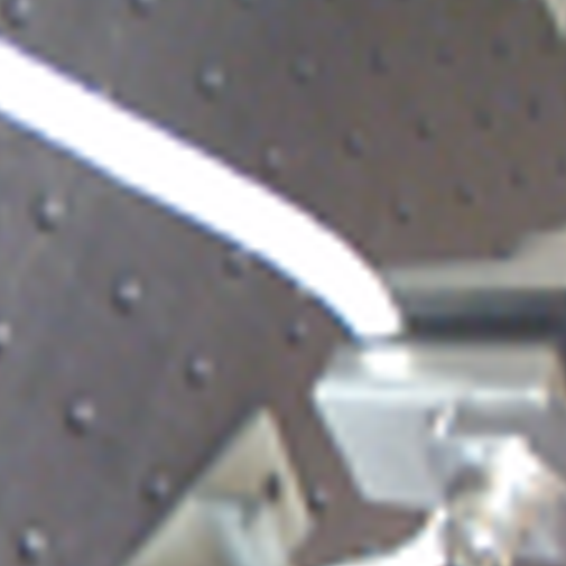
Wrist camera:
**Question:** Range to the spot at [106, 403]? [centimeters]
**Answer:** about 21.8 cm

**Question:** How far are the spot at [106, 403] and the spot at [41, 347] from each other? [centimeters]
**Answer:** about 1.9 cm

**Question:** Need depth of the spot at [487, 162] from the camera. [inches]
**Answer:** about 13.1 in

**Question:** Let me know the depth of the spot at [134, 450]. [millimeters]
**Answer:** about 222 mm

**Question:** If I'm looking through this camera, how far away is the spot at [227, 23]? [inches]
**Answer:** about 10.0 in

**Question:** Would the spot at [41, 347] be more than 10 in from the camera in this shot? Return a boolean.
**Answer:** false

